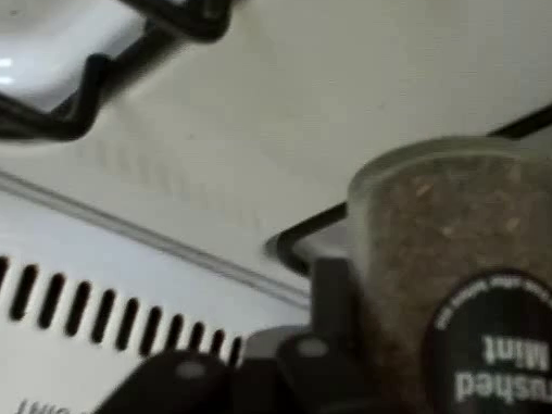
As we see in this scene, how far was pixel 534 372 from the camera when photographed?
0.428 feet

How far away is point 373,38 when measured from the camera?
0.22 meters

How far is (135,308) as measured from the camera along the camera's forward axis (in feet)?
1.03

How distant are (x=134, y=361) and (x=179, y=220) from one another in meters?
0.06

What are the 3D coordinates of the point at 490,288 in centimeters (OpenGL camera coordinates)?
(3.7, -1.4, -13.7)

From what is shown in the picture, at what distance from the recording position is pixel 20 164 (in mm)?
278

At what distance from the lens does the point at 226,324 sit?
0.34m

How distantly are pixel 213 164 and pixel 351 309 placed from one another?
0.446ft

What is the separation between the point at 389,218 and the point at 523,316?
3.2cm

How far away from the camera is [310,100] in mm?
244

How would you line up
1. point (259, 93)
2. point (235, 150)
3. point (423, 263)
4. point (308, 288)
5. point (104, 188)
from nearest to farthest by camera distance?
1. point (423, 263)
2. point (259, 93)
3. point (235, 150)
4. point (104, 188)
5. point (308, 288)

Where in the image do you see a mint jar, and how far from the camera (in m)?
(458, 223), 0.145 m

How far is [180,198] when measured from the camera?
29.8 cm

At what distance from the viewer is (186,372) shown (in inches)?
4.54

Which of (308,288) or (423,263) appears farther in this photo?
(308,288)

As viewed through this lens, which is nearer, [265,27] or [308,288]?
[265,27]

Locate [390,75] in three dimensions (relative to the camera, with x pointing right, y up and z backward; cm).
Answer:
(3.3, 3.8, -23.1)

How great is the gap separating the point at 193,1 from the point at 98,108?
0.136 feet
